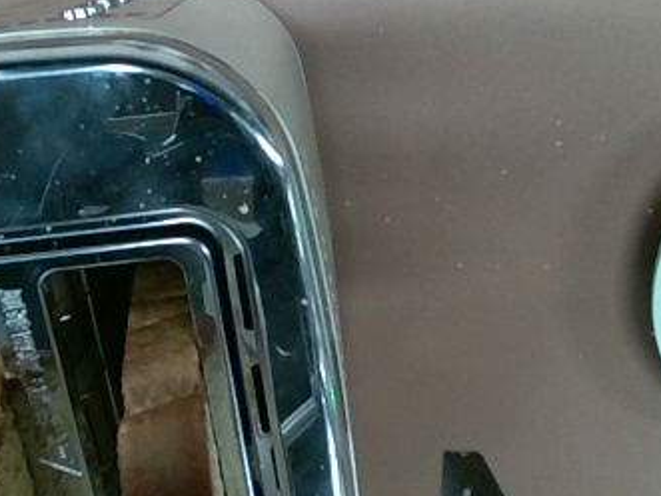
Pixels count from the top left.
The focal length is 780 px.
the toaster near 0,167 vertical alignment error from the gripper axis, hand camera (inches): up by 2.5
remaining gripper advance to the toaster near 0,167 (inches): 0.8
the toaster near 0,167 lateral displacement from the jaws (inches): left by 2.0
